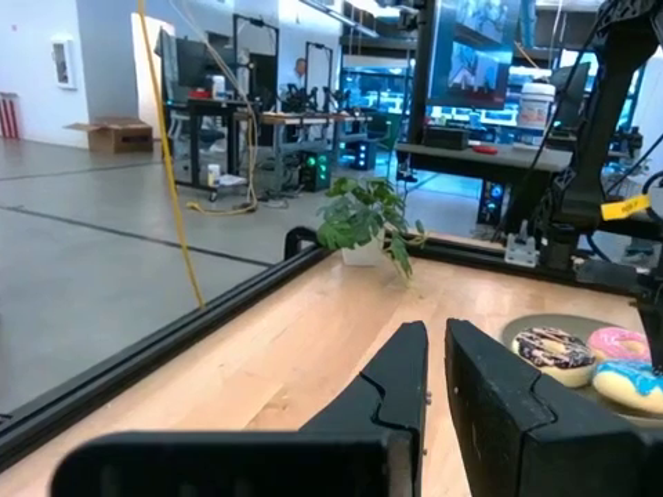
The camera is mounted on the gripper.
Q1. What is the remaining forward travel for the fingers to reach the brown drizzled donut at 553,349?
A. 136 mm
B. 274 mm
A1. B

Q2. Measure the sideways offset of the brown drizzled donut at 553,349 from the jaws.
A. 145 mm left
B. 145 mm right
A2. B

Q3. How much should the hand move in the plane perpendicular to the gripper's axis to point right at the pink donut at 620,340?
A. 223 mm right, 183 mm up
B. 223 mm right, 183 mm down
C. 223 mm left, 183 mm down
D. 223 mm left, 183 mm up
A3. B

Q4. need the TCP aimed at the brown drizzled donut at 553,349, camera frame up or down?
A. down
B. up
A4. A

Q5. Forward distance along the gripper's pointing direction, fingertips to the pink donut at 620,340?
A. 139 mm
B. 299 mm
A5. B

